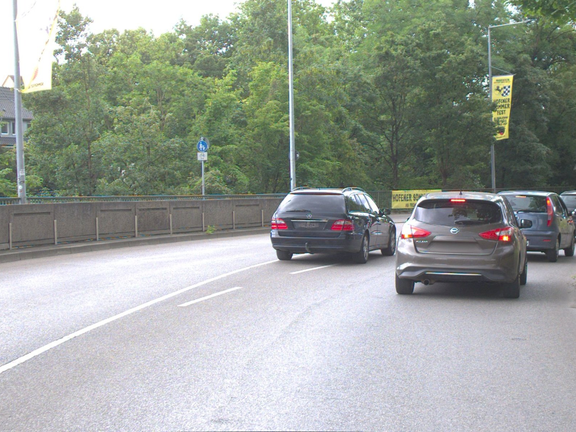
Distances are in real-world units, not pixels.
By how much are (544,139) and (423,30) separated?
395 inches

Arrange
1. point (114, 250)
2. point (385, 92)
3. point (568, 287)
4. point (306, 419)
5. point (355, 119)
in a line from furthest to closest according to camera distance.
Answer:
point (385, 92), point (355, 119), point (114, 250), point (568, 287), point (306, 419)

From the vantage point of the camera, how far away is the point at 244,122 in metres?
56.7

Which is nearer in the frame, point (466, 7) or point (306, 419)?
point (306, 419)

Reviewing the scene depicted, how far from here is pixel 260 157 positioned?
56.3 m

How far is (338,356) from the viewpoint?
11.5m

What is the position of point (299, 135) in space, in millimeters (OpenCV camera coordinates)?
(512, -3469, 53402)

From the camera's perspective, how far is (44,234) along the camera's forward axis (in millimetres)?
25330

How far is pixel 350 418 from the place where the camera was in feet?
28.2

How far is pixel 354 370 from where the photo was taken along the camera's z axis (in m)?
10.8

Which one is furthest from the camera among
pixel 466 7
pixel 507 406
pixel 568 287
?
pixel 466 7

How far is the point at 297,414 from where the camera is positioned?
864cm

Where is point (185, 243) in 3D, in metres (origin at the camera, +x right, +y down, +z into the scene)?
(-2.57, 0.68, 30.99)

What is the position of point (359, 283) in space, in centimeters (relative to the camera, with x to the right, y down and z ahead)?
(116, 109, 1997)

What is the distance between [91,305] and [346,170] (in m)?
44.3

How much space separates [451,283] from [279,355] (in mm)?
6942

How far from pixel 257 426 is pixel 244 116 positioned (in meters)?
48.7

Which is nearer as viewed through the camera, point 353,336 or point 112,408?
point 112,408

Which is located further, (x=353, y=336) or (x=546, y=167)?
(x=546, y=167)

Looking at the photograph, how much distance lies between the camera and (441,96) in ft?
226

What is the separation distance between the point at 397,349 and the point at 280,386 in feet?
8.59

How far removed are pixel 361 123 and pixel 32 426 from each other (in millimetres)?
53035

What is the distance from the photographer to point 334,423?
8.33 meters
